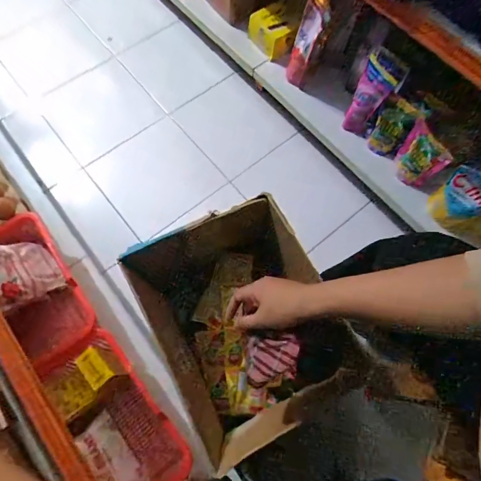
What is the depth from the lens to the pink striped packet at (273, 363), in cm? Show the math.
Edges: (269, 336), (269, 387)
Real size parallel to the image plane ≈ 6.6 cm
Size in the image = 387 - 336 = 51 px
Focal length ≈ 350 px
Depth = focal length × real size / size in the image = 350 × 6.6 / 51 = 45.3 cm
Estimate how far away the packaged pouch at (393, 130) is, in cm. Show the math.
Edges: (409, 101), (372, 152)
Real size parallel to the image plane ≈ 15.6 cm
Size in the image = √((409 - 372)² + (152 - 101)²) = 63 px
Depth = focal length × real size / size in the image = 350 × 15.6 / 63 = 86.7 cm
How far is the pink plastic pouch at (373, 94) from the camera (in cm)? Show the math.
Edges: (392, 53), (358, 135)
Real size parallel to the image plane ≈ 21.8 cm
Size in the image = √((392 - 358)² + (135 - 53)²) = 89 px
Depth = focal length × real size / size in the image = 350 × 21.8 / 89 = 85.7 cm
